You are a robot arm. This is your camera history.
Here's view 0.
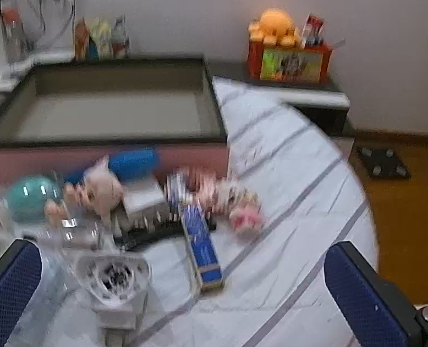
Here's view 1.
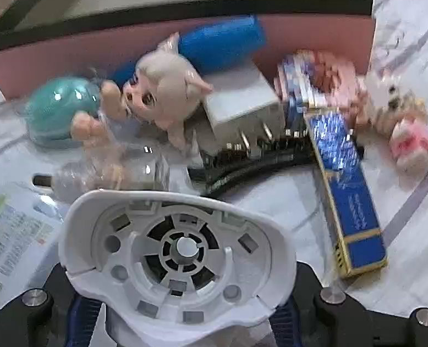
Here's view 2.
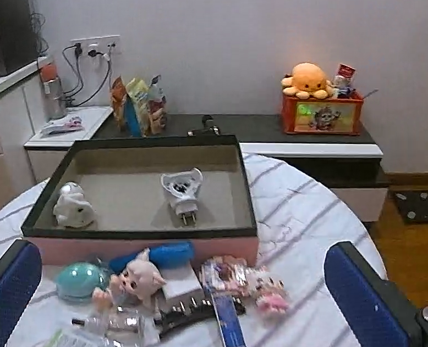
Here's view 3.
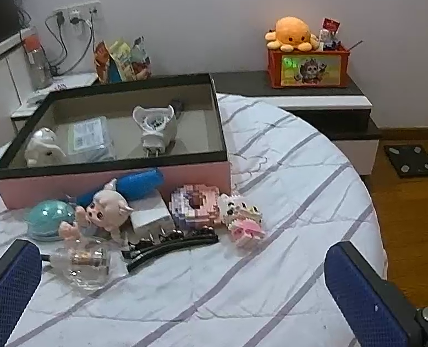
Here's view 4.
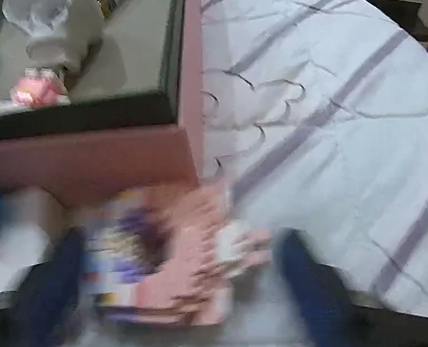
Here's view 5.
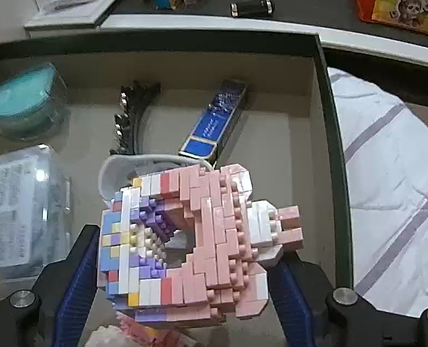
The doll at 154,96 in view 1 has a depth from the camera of 17 cm.
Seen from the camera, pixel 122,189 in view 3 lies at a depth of 34 cm.
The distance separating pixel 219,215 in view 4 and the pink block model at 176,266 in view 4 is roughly 2 cm.
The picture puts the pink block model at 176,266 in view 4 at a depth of 11 cm.
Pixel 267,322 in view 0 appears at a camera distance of 24 cm.
